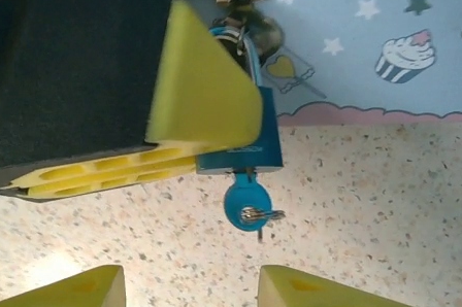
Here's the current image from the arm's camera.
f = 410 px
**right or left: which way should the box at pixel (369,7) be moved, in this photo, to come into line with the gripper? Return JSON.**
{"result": "left"}

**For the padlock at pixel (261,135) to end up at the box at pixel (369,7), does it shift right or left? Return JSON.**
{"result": "right"}

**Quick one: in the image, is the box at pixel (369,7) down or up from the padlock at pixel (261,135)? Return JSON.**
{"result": "up"}

